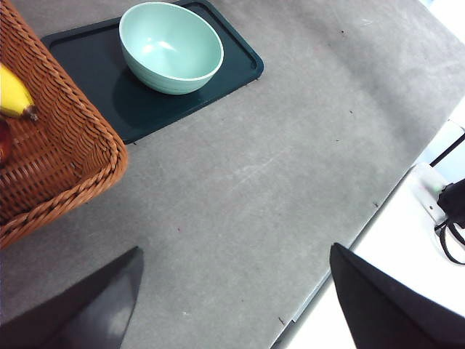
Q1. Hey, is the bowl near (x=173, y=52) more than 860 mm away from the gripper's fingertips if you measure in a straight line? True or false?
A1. false

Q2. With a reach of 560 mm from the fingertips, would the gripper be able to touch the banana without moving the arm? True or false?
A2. true

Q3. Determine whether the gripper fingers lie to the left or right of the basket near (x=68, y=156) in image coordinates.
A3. right

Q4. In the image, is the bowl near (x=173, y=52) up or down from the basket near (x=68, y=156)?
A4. up

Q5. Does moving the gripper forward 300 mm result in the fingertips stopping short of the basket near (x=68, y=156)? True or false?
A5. false

